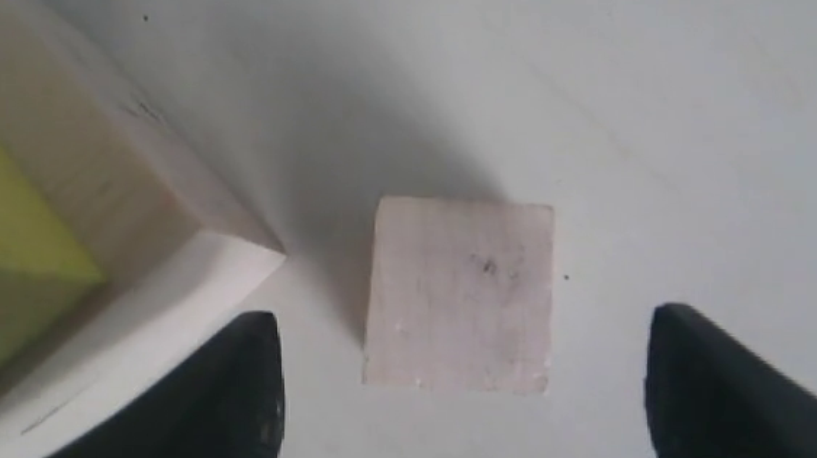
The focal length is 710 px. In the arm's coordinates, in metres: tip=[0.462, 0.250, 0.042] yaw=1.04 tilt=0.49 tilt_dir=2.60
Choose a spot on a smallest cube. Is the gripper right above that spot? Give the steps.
Smallest cube: pixel (460, 294)
Going straight down, the gripper lands at: (460, 343)
Offset right in the image ≈ 0.000 m
Offset up in the image ≈ 0.010 m
Image right, in the arm's axes = (cos(yaw), sin(yaw)) = (cos(1.04), sin(1.04)) = (0.506, 0.862)
Image up, in the arm's axes = (-sin(yaw), cos(yaw)) = (-0.862, 0.506)
Move = offset right × image right + offset up × image up = 0.000 × (0.506, 0.862) + 0.010 × (-0.862, 0.506) = (-0.009, 0.005) m
Goal = tip + move = (0.462, 0.250) + (-0.009, 0.005) = (0.453, 0.255) m
Distance to move = √((-0.009)² + 0.005²) = 0.010 m
Lined up (within 0.02 m)? 0.010 < 0.02, so yes
